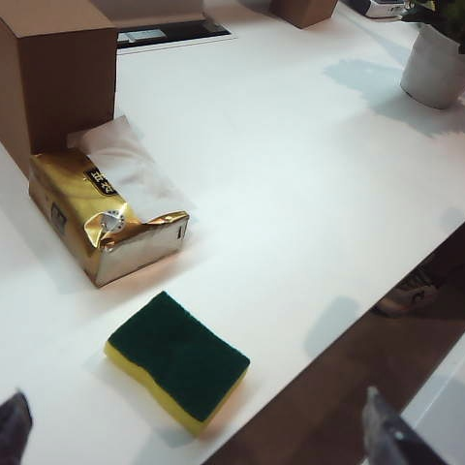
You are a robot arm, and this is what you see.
Is the brown cardboard box seen at (33, 62) still farther away than 14 centimeters along the line the tool tip is pointing?
A. Yes B. No
A
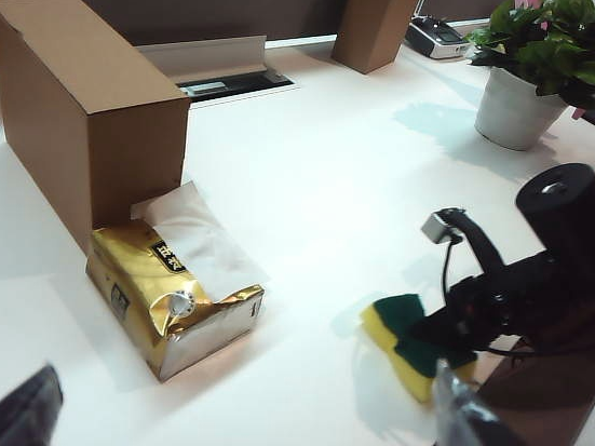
Is the tissue pack seen at (156, 297) still farther away than 60 centimeters along the line the tool tip is pointing?
A. Yes B. No
B
